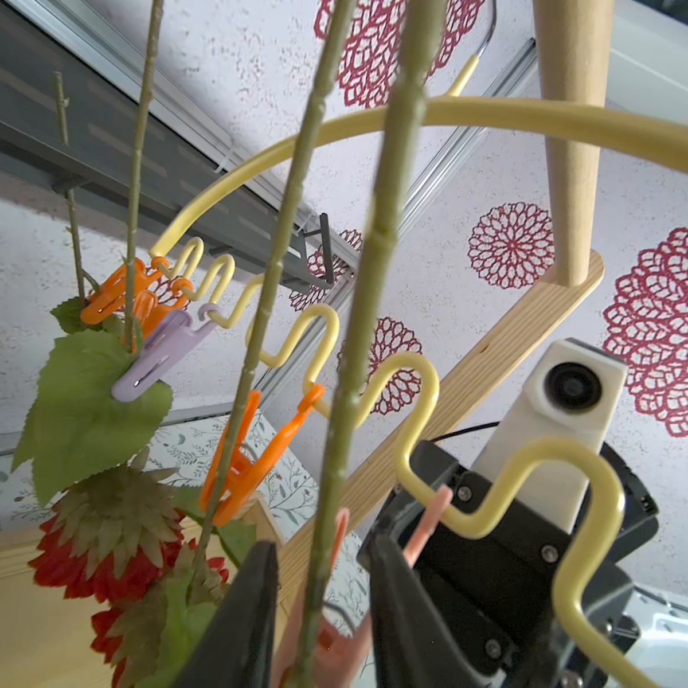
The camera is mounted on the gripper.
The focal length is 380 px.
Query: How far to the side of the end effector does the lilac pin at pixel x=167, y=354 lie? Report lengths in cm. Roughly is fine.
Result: 9 cm to the left
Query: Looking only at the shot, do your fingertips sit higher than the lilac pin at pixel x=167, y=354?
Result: No
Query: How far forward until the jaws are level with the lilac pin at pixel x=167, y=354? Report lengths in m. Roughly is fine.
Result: Around 0.12 m
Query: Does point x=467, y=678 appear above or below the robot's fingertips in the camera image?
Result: Below
